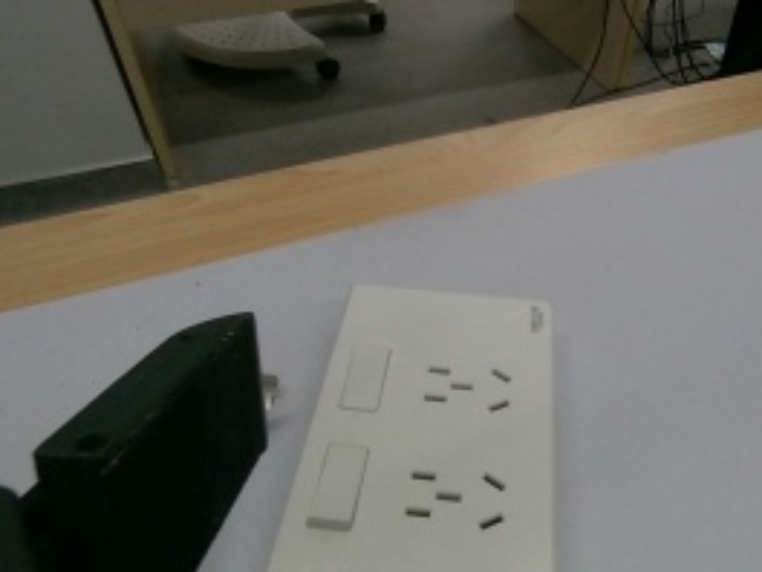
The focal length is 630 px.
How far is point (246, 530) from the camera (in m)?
0.22
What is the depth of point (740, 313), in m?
0.30
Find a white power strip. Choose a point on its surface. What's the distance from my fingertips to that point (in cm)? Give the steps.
Where the fingertips would meet: pixel (512, 345), depth ≈ 11.4 cm
White power strip: pixel (411, 567), depth ≈ 18.5 cm
Ahead = object depth − fingertip depth = 18.5 − 11.4 = 7.1 cm
Right of the fingertips ≈ -2.4 cm
Down from the fingertips ≈ 7.1 cm
Distance = √(ahead² + right² + down²) = √(7.1² + (-2.4)² + 7.1²) = 10.3 cm
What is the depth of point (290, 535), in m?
0.19
